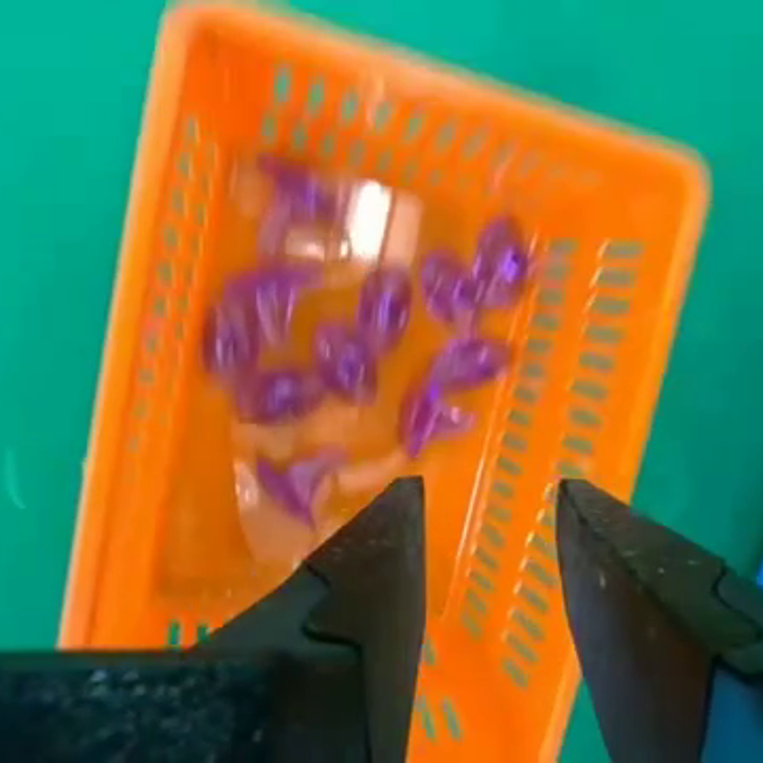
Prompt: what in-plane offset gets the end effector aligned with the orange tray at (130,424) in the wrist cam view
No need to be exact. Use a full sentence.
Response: Lining the jaws up with the orange tray at (130,424) requires a translation of 0.07 meters left and 0.00 meters up.

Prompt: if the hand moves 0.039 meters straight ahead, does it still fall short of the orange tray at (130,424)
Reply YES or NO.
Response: NO

